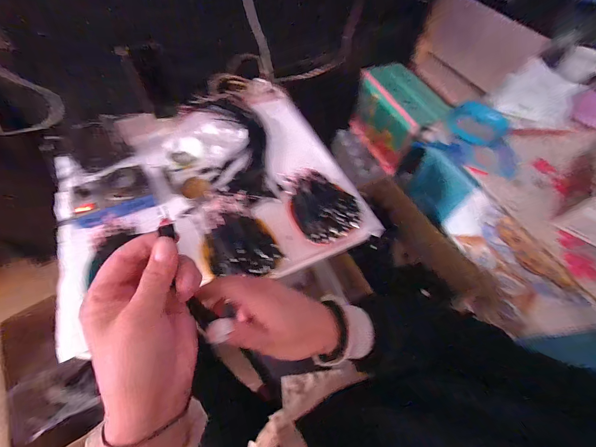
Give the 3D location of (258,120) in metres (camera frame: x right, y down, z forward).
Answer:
(-0.108, -0.284, 0.707)

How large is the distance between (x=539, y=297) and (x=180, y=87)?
3.330 feet

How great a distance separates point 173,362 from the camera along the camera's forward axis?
0.618 feet

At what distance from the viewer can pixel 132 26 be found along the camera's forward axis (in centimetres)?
60.1

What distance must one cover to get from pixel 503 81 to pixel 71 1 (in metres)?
1.035

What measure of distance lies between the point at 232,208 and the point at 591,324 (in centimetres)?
72.0

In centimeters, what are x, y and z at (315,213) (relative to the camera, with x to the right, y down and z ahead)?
(3.4, -2.0, 50.4)

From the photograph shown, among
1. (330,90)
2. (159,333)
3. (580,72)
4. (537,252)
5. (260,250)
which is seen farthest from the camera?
(330,90)

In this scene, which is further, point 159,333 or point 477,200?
point 477,200

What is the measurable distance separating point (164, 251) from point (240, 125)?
569 millimetres

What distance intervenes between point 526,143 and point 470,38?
0.348 meters

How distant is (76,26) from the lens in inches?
22.29

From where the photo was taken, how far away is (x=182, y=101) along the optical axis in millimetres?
730

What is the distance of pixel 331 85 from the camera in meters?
1.051

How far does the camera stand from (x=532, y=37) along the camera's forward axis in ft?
1.912

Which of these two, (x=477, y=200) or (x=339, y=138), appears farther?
(x=339, y=138)

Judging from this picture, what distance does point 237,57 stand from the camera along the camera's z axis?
0.713m

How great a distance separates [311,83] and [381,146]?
415 mm

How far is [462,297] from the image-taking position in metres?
0.747

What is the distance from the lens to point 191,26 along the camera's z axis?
0.646m

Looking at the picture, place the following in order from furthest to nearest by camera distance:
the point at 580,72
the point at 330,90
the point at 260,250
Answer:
the point at 330,90 > the point at 580,72 > the point at 260,250

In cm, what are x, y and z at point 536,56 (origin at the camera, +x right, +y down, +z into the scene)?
(54.5, -38.2, 59.2)

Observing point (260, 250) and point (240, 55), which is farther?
point (240, 55)
